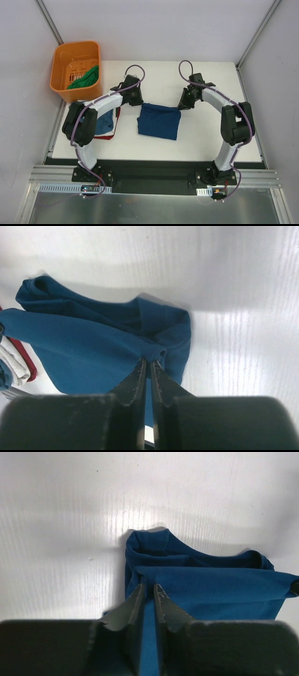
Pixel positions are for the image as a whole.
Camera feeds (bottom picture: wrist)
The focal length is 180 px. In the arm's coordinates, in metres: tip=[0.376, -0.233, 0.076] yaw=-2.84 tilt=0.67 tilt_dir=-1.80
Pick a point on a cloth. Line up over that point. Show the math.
Cloth: at (210, 587)
Spot straight below the gripper: (141, 579)
Gap right in the image: about 0.071 m
Gap up in the image: about -0.016 m
Image right, in the arm's axes = (cos(yaw), sin(yaw)) = (cos(-2.84), sin(-2.84)) = (-0.955, -0.297)
Image up, in the arm's axes = (-sin(yaw), cos(yaw)) = (0.297, -0.955)
Move = gap right * image right + gap up * image up = 0.071 * (-0.955, -0.297) + (-0.016) * (0.297, -0.955) = (-0.073, -0.006) m
New position = tip + move = (0.376, -0.233) + (-0.073, -0.006) = (0.303, -0.239) m
Length of the move = sqrt((-0.073)^2 + (-0.006)^2) = 0.073 m
Lined up already (within 0.02 m)? 0.073 >= 0.02, so no
